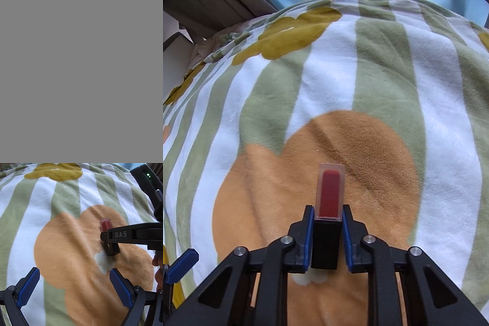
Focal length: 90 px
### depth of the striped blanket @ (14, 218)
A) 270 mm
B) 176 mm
B

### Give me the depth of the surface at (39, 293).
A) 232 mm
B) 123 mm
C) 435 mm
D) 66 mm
B

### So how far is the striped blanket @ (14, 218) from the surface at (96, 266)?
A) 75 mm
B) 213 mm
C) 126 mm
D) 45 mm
B

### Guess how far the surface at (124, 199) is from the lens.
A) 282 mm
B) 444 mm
A

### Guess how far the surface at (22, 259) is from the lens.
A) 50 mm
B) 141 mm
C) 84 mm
B

